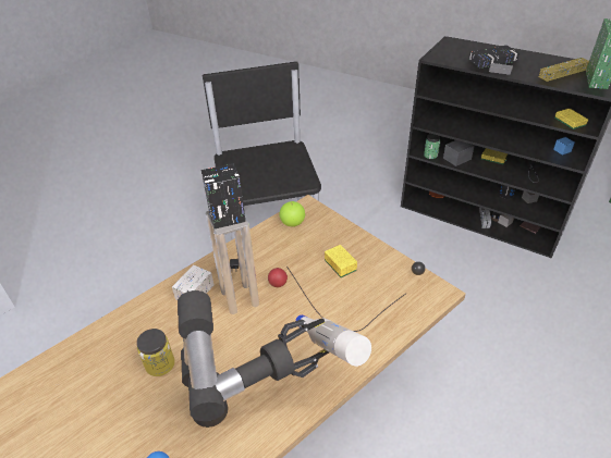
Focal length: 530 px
Quick sanity check: the bottle located at (340,341) more than 0.47 m out from the camera?
Options: Yes | No
Yes

What's the distance to the box located at (223,195) from the camera position?
Options: 2.46 m | 5.03 m | 1.20 m
1.20 m

how far behind the jar located at (155,353), depth-wise, is the sponge located at (340,261)?
Options: 0.58 m | 0.30 m | 0.16 m | 1.13 m
0.30 m

